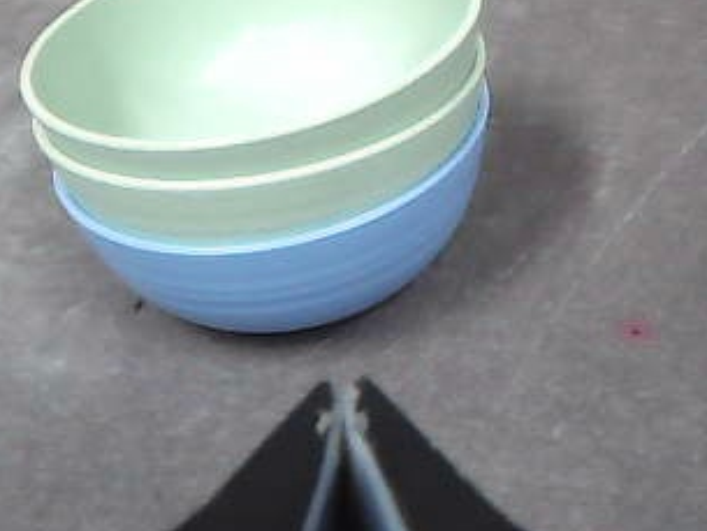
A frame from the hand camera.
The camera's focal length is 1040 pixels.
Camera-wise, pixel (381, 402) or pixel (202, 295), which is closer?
pixel (381, 402)

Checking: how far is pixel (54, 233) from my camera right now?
roughly 39 cm

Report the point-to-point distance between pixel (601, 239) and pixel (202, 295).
roughly 13 cm

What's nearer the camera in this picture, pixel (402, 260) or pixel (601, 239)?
pixel (402, 260)

